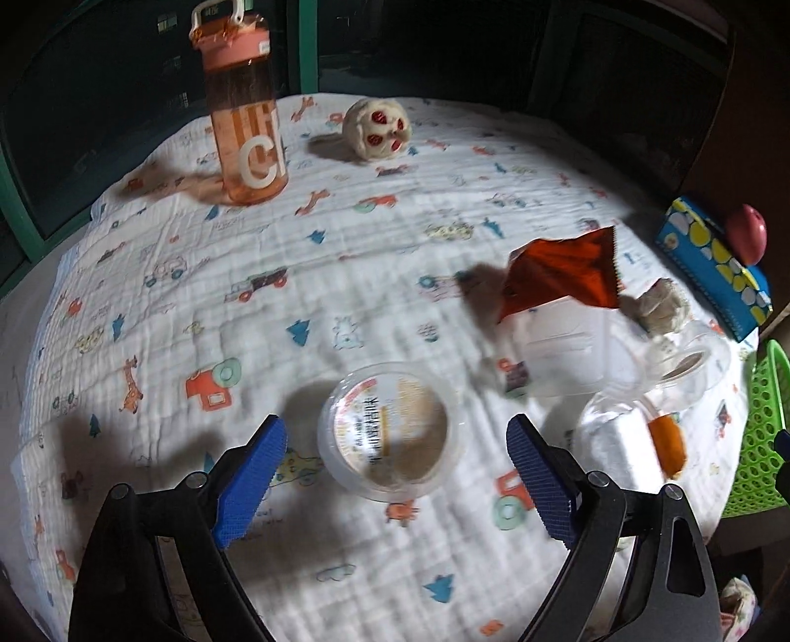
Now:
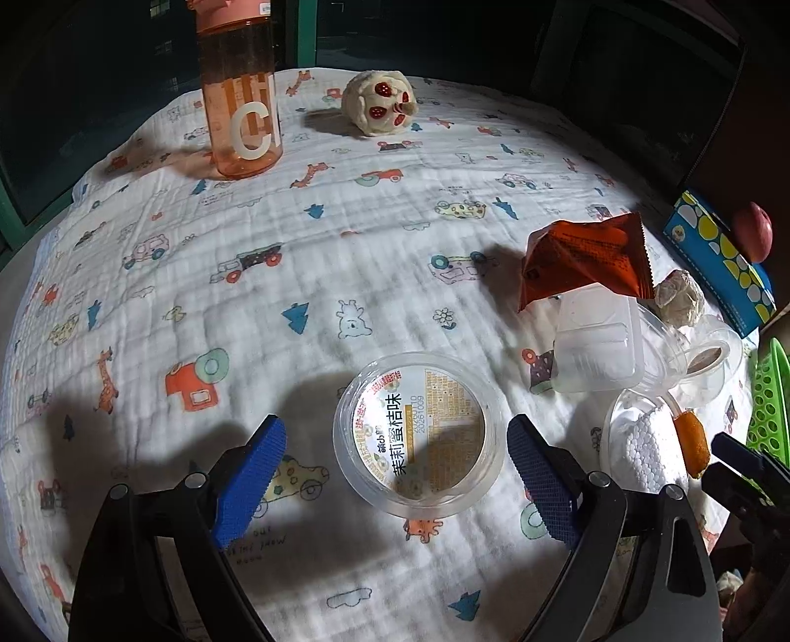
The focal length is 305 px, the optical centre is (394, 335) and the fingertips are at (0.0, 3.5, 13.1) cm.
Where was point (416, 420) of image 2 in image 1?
[390, 419]
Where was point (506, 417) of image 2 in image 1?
[481, 419]
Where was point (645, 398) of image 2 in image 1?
[621, 402]
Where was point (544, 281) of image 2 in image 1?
[520, 296]
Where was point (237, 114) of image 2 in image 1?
[245, 147]
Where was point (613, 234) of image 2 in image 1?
[586, 249]
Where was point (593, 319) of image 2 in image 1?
[560, 330]
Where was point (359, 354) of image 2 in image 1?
[351, 364]
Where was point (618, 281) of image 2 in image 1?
[586, 294]
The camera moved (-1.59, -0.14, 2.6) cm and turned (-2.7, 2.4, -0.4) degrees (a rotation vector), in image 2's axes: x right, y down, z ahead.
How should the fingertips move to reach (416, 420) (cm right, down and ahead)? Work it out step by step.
Same point in image 1: (390, 419)
Lens distortion: small
Corrected for the turn = (390, 419) rotated by (2.7, -2.4, 0.4) degrees = (377, 404)
Shift in x = 377 − 416 = -39 px
Pixels from centre = 377 − 394 = -17 px
Depth = (focal length × move right − pixels from centre × move ahead) / shift = (305 × (-1.59) − (-17) × 2.6) / (-39) = (-484.95 − (-44.2)) / (-39) = -440.75 / (-39) = 11.3 cm
Right of the camera = (x − centre x) × depth / focal length = (416 − 394) × 11.3 / 305 = 0.8 cm
Down from the camera = (y − centre y) × depth / focal length = (420 − 335) × 11.3 / 305 = 3.1 cm
Offset = (right, down, depth) − fingertips = (0.8, 3.1, 11.3) − (0.0, 3.5, 13.1) = (0.8, -0.4, -1.8) cm
Is that point where the fingertips would close? yes
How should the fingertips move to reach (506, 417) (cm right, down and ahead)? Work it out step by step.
Same point in image 1: (481, 419)
Lens distortion: too large to triangulate
Depth by eye ≈ 15.2 cm
Right of the camera ≈ 6.1 cm
Down from the camera ≈ 4.4 cm
Offset = (right, down, depth) − fingertips = (6.1, 4.4, 15.2) − (0.0, 3.5, 13.1) = (6.1, 0.9, 2.1) cm
Is that point where the fingertips would close? no
